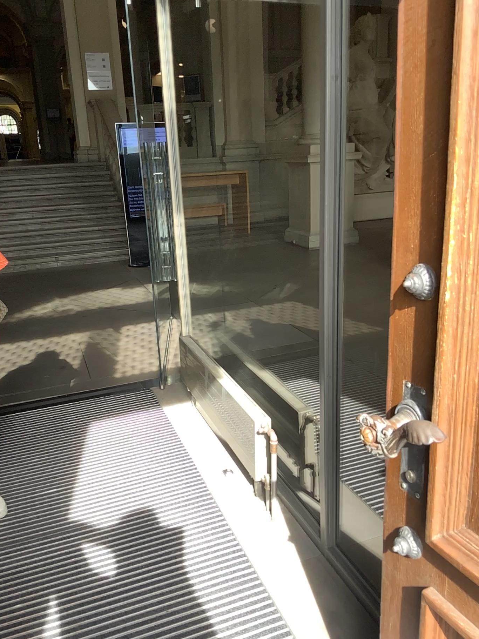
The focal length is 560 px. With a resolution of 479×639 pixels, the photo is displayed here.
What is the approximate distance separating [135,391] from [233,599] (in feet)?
6.18

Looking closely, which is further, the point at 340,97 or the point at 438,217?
the point at 340,97

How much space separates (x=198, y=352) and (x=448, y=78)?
2309 millimetres

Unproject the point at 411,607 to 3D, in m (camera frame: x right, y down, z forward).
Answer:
(0.34, 0.57, 1.12)

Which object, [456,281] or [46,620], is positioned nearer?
[456,281]

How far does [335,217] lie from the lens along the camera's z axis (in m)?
1.74

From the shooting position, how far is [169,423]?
10.3ft

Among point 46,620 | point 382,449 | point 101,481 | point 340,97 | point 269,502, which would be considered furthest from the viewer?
point 101,481

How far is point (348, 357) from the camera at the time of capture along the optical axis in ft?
12.9

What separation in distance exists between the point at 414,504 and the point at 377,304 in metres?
4.01

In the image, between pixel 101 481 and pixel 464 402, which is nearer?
pixel 464 402

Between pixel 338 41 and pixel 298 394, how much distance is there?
2.18 meters

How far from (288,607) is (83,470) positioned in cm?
127

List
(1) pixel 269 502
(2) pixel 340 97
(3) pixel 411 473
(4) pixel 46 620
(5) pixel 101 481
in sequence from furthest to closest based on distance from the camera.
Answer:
(5) pixel 101 481 → (1) pixel 269 502 → (4) pixel 46 620 → (2) pixel 340 97 → (3) pixel 411 473

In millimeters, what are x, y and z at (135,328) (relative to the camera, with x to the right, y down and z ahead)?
(-889, 78, 4789)

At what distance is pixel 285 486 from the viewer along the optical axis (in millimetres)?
2424

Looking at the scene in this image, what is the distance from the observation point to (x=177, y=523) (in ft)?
7.50

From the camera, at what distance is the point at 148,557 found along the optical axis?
6.89 ft

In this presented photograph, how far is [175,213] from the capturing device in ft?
11.1

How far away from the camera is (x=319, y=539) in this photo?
80.5 inches

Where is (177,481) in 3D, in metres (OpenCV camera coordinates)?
(-0.28, 0.74, 2.58)

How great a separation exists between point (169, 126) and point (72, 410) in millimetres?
1767

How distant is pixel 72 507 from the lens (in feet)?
7.91
